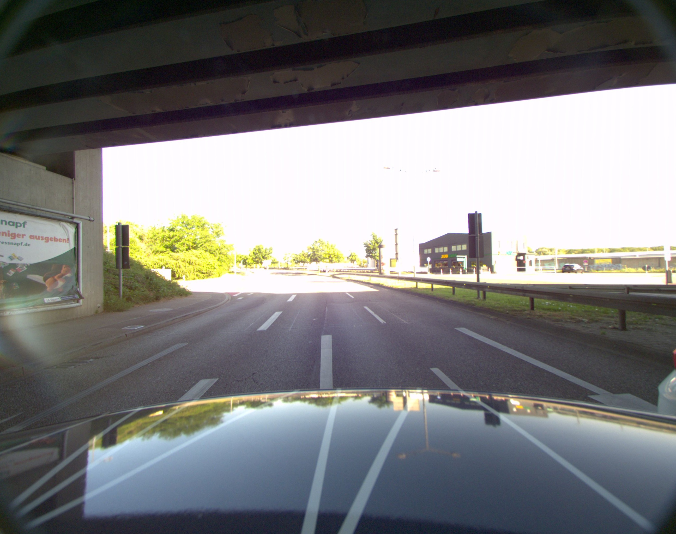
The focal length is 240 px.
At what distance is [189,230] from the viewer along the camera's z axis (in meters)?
52.8

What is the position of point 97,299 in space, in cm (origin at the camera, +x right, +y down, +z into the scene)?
(-842, 105, 827)

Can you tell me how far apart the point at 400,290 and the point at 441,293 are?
3047 millimetres

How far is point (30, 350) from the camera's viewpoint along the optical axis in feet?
16.5

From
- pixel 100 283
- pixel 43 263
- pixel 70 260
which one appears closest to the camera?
pixel 43 263

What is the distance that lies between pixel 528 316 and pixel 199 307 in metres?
12.5

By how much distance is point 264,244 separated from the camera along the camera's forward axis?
67.2 meters

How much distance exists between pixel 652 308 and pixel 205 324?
419 inches

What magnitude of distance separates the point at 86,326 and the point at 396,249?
21945mm

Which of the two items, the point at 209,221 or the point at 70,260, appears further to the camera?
the point at 209,221

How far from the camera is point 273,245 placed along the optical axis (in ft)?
189

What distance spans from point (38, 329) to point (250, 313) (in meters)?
5.68

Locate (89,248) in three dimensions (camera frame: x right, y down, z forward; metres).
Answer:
(-8.43, -0.71, 7.99)

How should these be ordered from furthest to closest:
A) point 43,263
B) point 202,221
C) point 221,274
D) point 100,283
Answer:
point 202,221 > point 221,274 > point 100,283 > point 43,263

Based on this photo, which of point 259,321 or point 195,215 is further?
point 195,215

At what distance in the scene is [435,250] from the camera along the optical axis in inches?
2079

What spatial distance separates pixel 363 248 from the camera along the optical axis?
186ft

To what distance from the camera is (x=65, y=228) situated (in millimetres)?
7209

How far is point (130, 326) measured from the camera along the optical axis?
7.09 m

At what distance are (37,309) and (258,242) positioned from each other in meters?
53.8

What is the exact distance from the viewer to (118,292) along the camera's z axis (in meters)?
9.58

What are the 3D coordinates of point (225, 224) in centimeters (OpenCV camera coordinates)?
(-2729, -1078, 5696)

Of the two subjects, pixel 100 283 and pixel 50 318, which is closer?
pixel 50 318
